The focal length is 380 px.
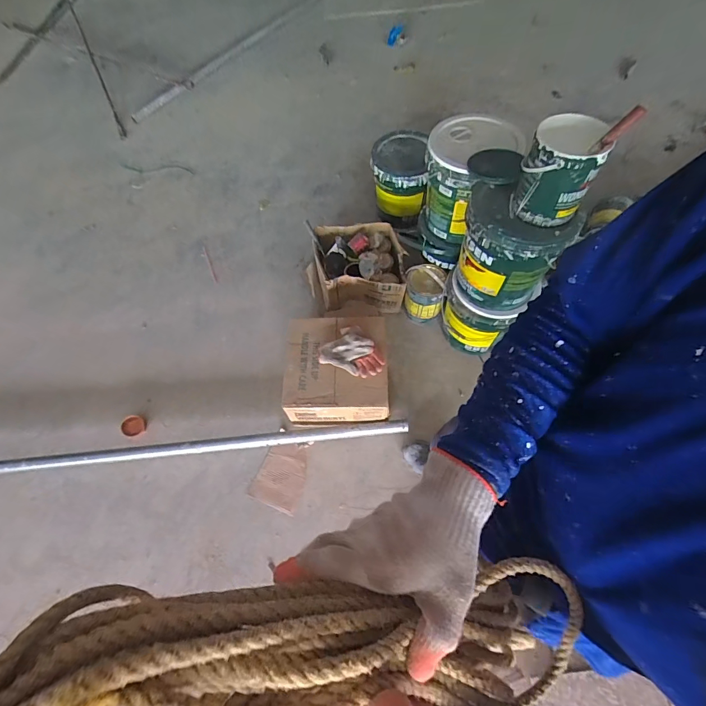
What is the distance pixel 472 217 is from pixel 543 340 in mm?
784

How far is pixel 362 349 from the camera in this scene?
52.67 inches

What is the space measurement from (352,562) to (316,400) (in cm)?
102.0

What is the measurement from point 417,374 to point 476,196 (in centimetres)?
75.6

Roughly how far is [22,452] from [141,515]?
55.4 cm

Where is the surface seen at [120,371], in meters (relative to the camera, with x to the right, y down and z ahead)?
(-1.021, 0.083, 1.665)

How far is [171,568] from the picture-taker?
133.6 cm

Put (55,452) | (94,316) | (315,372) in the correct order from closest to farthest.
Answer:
(315,372) → (55,452) → (94,316)

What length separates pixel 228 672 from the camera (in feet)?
0.733

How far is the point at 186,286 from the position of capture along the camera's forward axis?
1.884 meters

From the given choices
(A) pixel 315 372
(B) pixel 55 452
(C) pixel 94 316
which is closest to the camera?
(A) pixel 315 372

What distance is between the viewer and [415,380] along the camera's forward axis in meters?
1.579

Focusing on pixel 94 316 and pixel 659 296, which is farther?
pixel 94 316

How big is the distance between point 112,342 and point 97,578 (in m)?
0.957

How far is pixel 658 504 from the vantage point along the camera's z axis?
0.776 ft

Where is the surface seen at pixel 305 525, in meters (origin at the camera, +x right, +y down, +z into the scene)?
(-0.168, 0.609, 1.341)

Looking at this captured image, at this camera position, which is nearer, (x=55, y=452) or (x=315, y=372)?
(x=315, y=372)

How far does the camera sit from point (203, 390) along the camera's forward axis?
1613mm

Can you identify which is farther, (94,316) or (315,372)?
(94,316)

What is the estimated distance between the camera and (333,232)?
1694 millimetres

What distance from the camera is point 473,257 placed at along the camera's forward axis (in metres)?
1.126

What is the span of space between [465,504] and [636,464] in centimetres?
12.3

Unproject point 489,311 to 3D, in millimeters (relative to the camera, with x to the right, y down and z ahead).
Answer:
(459, -140, 1271)
